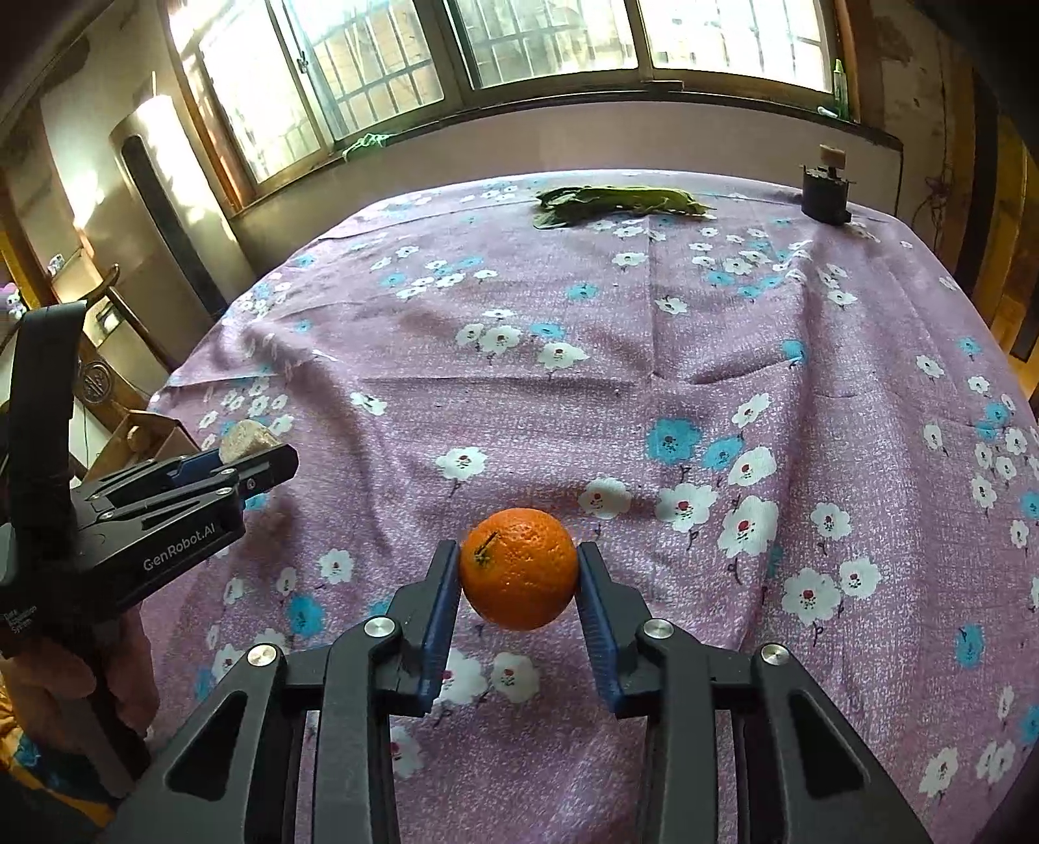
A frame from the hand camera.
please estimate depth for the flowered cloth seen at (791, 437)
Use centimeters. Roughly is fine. The depth is 13cm.
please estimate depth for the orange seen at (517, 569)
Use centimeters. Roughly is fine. The depth is 10cm.
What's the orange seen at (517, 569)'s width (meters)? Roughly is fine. I'd estimate 0.03m.
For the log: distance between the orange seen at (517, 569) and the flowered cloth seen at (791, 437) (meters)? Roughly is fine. Close to 0.12m.
